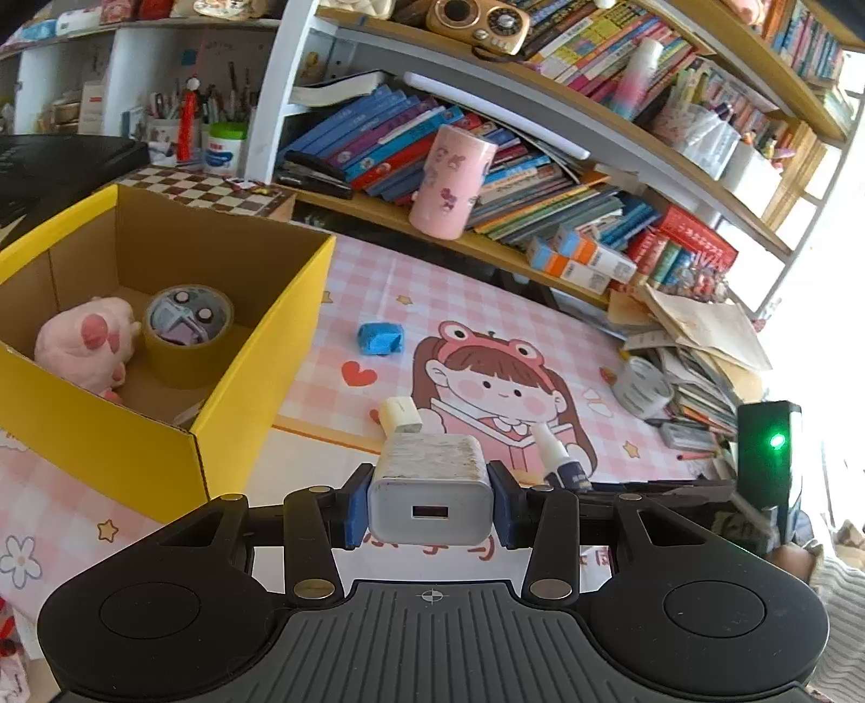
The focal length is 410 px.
[request] What is the camera-relative position of the pink plush paw, in mm, with the axes x right, y up, z backward?
[reply] (-219, 20, -184)
[request] In the camera's frame, with x right, y up, z backward, what is the (x, y, z) position of the brown tape roll in mm?
[reply] (-193, 29, -273)
[request] Please provide the camera-relative position of the pink cup as an (x, y, z) triple in mm, using the convention x right, y up, z backward.
[reply] (24, 264, -515)
[request] Please provide the camera-relative position of the small white plug as an (x, y, z) triple in mm, using the convention x right, y up, z backward.
[reply] (-26, -33, -308)
